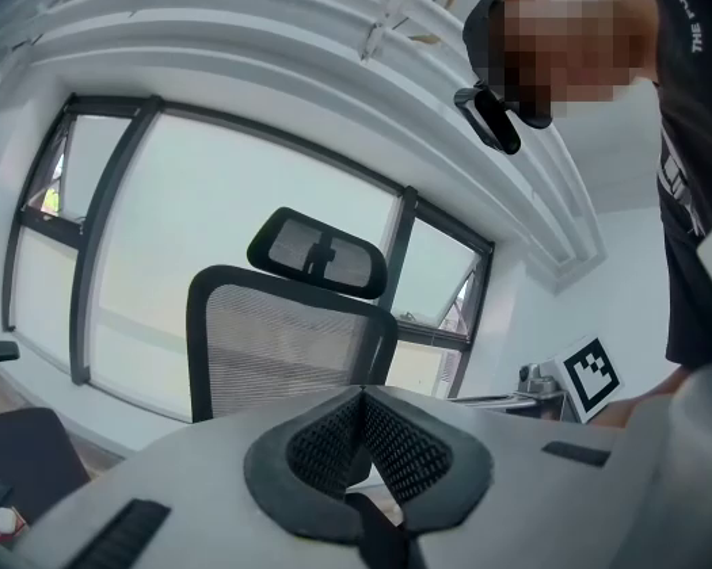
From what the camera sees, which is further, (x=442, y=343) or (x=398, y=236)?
(x=442, y=343)

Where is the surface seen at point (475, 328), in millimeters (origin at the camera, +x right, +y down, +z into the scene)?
(976, 361, 1513)

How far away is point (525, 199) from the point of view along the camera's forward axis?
3.876 feet

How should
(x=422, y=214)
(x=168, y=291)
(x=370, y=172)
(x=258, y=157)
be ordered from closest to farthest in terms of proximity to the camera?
1. (x=168, y=291)
2. (x=258, y=157)
3. (x=370, y=172)
4. (x=422, y=214)

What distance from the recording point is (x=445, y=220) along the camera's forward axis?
1.361 metres

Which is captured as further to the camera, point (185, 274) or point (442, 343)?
point (442, 343)

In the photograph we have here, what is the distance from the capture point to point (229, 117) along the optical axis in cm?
86.3

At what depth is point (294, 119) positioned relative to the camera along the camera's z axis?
872 mm

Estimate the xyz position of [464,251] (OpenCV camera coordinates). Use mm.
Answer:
(908, -281, 1584)

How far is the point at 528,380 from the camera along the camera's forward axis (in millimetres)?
170

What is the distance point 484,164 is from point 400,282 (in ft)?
3.173

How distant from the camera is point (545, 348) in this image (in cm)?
155.0

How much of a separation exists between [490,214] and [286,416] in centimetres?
156.9

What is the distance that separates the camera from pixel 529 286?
1391 mm

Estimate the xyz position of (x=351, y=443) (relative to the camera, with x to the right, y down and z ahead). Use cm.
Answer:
(-0.2, 8.3, 9.1)

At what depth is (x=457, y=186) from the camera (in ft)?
3.485

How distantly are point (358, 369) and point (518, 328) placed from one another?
4.905 ft

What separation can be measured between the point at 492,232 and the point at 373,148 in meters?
1.128

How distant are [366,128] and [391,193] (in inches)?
19.46

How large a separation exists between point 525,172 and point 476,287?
3.148 ft

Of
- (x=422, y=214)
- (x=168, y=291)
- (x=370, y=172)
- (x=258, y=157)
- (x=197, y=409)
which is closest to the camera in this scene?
(x=197, y=409)

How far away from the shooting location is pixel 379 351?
57.5cm

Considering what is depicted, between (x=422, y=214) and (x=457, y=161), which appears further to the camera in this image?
(x=422, y=214)
